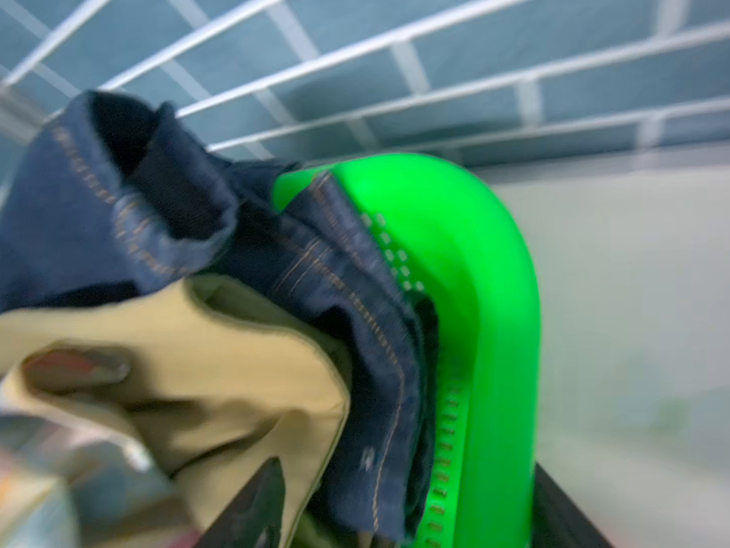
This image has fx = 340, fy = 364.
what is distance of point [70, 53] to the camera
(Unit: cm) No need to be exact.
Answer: 31
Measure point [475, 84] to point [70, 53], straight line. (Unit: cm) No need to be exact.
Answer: 34
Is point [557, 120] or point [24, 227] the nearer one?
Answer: point [24, 227]
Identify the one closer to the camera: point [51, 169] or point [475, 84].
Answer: point [51, 169]
